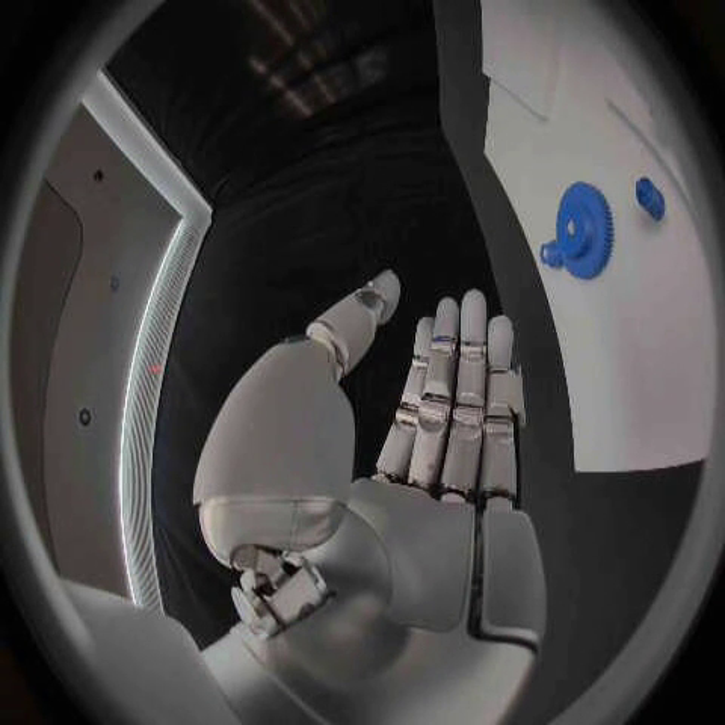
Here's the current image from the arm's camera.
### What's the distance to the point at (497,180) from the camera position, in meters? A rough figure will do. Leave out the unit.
0.23

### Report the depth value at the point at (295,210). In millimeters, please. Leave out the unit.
895

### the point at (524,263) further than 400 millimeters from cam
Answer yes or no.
No.

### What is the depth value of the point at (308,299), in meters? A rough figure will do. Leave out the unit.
0.75

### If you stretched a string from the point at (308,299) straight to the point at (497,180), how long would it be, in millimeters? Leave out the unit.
670

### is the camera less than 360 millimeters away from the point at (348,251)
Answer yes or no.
No.

